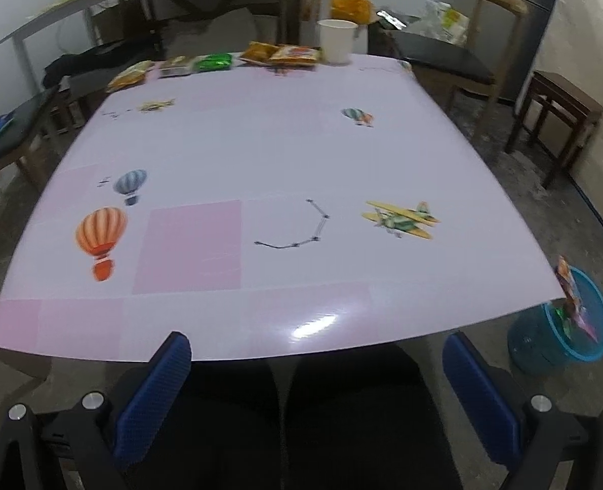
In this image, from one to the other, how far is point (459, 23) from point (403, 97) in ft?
4.72

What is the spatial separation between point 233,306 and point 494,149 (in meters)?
1.44

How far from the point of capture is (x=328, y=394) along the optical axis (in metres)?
0.25

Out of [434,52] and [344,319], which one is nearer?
[344,319]

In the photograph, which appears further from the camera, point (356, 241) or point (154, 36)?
point (154, 36)

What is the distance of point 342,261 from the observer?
0.804 feet

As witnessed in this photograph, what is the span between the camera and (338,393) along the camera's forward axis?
0.25 metres

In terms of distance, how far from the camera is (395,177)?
311mm

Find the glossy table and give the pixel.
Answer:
(313,329)

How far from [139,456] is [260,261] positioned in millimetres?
189

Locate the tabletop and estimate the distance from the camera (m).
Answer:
[263, 154], 0.334 m

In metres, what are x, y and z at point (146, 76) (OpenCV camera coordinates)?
(-0.329, -0.354, 0.526)

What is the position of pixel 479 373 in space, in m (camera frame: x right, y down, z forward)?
(0.054, 0.039, 0.078)

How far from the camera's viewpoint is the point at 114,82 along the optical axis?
48.4 centimetres

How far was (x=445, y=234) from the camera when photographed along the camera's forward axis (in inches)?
10.32

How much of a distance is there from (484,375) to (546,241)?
1134 mm

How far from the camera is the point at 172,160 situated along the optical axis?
331 millimetres

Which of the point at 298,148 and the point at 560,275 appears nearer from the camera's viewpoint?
the point at 298,148

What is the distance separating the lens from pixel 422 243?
0.26 m
